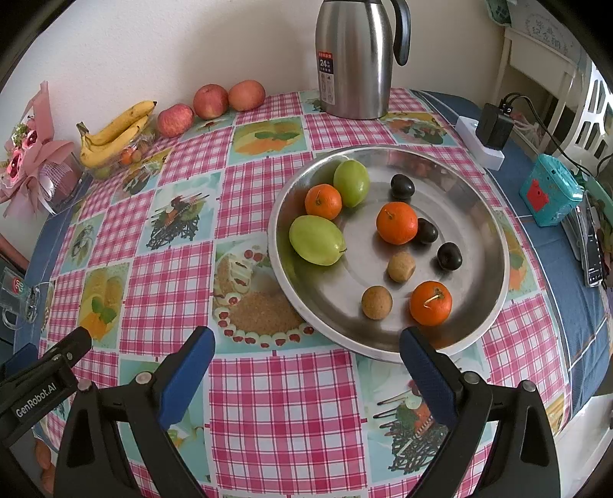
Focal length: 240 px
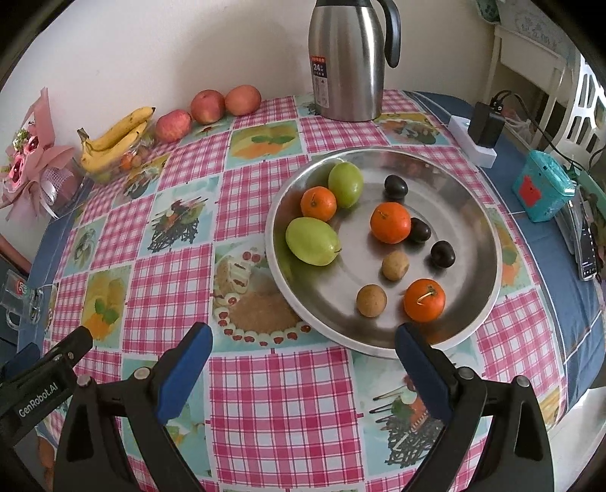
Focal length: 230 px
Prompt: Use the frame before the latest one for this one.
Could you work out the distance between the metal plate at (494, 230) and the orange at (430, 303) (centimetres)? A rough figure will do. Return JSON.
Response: {"result_cm": 12}

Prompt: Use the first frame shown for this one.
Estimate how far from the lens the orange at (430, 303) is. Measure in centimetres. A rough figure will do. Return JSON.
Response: {"result_cm": 16}

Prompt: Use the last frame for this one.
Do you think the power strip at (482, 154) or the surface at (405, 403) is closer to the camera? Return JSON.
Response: {"result": "surface at (405, 403)"}

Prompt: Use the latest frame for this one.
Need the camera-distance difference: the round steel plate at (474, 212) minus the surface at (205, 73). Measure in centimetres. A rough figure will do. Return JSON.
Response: {"result_cm": -14}

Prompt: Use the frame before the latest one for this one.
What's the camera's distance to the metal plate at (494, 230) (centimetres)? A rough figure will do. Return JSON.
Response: {"result_cm": 18}

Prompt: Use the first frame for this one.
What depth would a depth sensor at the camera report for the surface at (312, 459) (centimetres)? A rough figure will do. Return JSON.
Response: {"result_cm": 13}

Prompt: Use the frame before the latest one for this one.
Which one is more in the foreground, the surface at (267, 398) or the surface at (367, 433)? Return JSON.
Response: {"result": "surface at (367, 433)"}

